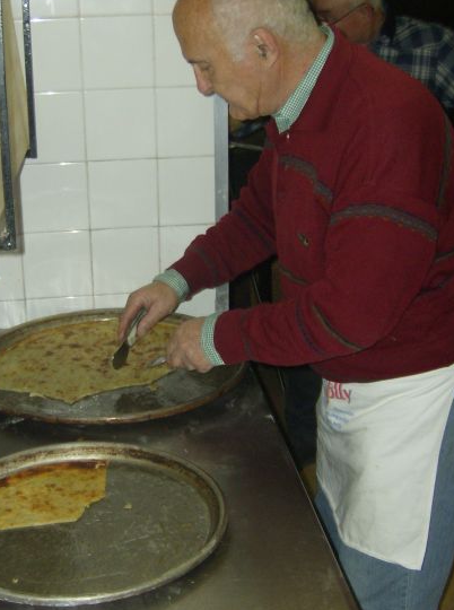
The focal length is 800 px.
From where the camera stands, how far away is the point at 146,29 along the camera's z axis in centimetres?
188

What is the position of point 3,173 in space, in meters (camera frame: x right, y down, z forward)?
(-0.32, -0.19, 1.13)

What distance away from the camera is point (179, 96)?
195 cm

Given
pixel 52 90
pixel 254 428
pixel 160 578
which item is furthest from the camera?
pixel 52 90

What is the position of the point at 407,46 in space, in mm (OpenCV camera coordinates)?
(602, -863, 2702)

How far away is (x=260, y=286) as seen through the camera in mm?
3565

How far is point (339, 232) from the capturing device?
46.6 inches

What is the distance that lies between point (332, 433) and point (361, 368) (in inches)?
7.7

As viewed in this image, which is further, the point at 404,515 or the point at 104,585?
the point at 404,515

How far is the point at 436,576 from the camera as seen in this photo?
1488 mm

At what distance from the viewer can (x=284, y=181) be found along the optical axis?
53.2 inches

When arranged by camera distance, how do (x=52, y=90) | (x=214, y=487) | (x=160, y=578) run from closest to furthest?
1. (x=160, y=578)
2. (x=214, y=487)
3. (x=52, y=90)

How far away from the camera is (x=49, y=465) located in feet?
4.34

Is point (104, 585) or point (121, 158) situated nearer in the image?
point (104, 585)

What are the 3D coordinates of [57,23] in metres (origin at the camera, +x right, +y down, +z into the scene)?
(-0.39, -0.65, 1.84)

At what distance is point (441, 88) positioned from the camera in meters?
2.81

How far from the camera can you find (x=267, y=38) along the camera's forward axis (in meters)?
1.24

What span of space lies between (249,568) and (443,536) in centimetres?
53

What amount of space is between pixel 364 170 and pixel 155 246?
966mm

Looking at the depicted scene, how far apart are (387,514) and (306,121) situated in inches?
27.5

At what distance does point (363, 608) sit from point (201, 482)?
18.9 inches

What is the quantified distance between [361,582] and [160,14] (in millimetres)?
1321

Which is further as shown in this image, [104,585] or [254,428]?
[254,428]
